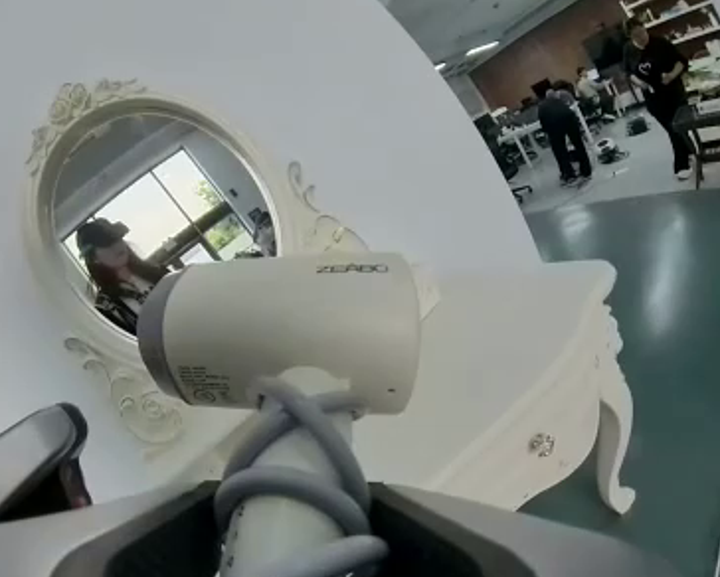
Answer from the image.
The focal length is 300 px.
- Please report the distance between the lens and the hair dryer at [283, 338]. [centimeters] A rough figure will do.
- Depth: 10 centimeters.
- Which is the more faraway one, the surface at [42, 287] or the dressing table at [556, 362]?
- The surface at [42, 287] sits farther back.
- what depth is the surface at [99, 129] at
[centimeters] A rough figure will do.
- Approximately 45 centimeters.
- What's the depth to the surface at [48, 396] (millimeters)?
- Somewhere near 380 millimeters.
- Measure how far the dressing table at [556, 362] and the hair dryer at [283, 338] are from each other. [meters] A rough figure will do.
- Roughly 0.36 meters.
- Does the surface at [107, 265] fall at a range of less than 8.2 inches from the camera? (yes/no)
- no
